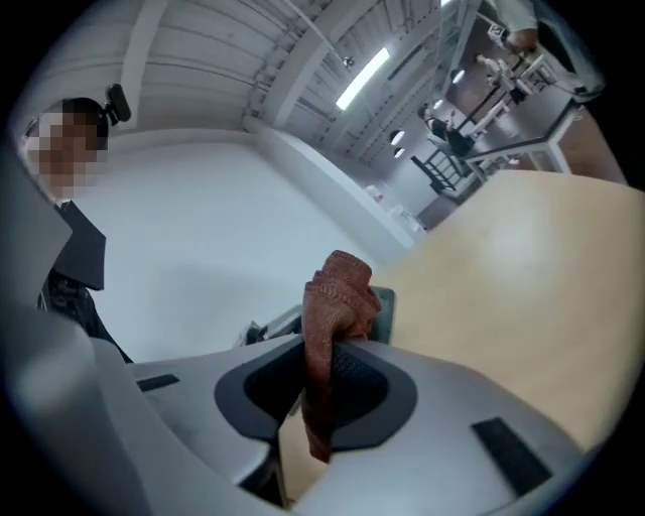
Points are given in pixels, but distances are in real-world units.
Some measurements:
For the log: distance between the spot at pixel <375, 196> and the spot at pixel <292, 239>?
1464 mm

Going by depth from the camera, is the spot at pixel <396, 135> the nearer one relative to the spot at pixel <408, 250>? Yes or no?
No

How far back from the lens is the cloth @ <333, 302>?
98 mm

